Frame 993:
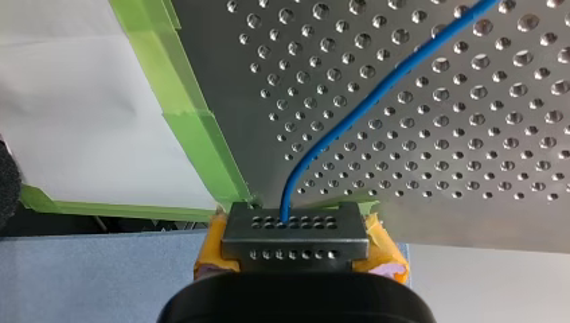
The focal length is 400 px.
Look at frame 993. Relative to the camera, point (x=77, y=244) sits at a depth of 48.0cm.
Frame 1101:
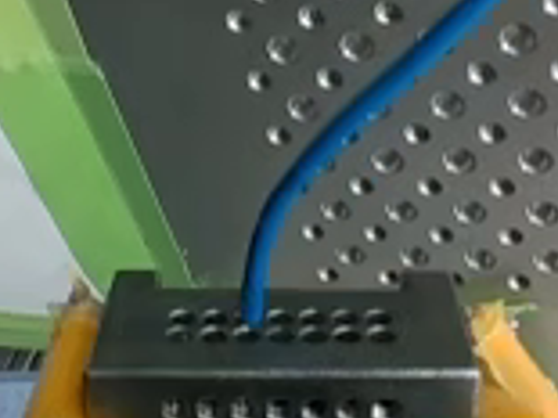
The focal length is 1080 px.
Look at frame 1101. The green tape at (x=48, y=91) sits 32.2cm from the camera.
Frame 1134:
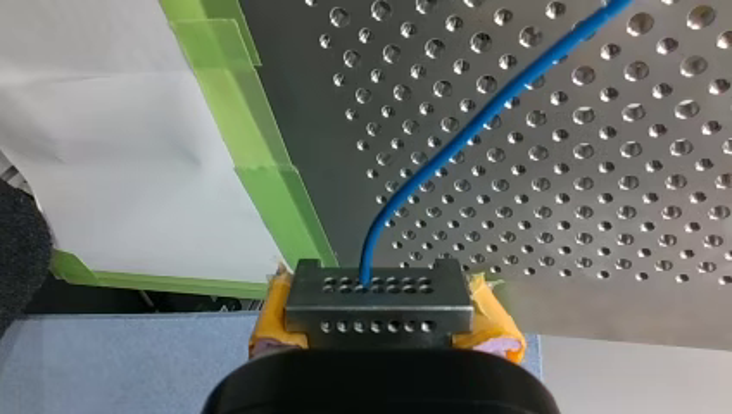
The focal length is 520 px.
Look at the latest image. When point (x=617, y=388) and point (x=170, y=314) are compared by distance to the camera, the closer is point (x=617, y=388).
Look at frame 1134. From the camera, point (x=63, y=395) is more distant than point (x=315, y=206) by 20.1cm.
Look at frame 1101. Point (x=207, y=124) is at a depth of 31.4cm.
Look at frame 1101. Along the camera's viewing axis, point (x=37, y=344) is 44.8cm out.
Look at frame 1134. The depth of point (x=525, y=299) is 34.3cm.
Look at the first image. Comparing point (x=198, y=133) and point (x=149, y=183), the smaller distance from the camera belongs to point (x=198, y=133).
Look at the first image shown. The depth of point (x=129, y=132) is 34.9cm.
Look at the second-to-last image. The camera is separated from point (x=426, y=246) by 32.8cm.
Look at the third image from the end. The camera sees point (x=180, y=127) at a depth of 32.4cm.
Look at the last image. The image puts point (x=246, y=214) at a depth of 36.2cm.
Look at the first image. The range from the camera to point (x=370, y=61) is 23.7cm.
